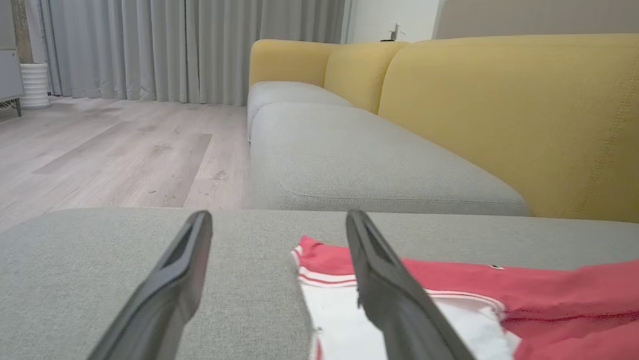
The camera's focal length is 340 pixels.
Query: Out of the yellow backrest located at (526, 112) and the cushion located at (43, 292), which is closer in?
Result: cushion
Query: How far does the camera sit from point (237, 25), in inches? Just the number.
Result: 129.7
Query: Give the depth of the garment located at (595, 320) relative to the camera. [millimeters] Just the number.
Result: 278
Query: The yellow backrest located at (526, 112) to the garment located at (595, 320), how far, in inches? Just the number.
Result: 26.5
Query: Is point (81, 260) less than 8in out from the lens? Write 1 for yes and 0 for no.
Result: 0
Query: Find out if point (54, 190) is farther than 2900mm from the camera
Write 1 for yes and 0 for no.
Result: 0
